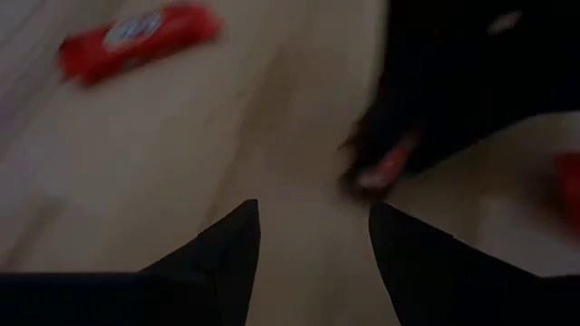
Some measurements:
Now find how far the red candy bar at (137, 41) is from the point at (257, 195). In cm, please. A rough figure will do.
12

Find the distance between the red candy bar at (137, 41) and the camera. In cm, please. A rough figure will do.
17

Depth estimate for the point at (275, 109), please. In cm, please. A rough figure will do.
17

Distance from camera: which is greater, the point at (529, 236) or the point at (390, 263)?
point at (529, 236)

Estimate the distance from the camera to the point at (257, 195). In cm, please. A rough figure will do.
16

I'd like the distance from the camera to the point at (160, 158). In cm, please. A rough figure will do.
16

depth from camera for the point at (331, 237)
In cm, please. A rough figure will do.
15

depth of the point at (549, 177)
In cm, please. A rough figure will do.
17

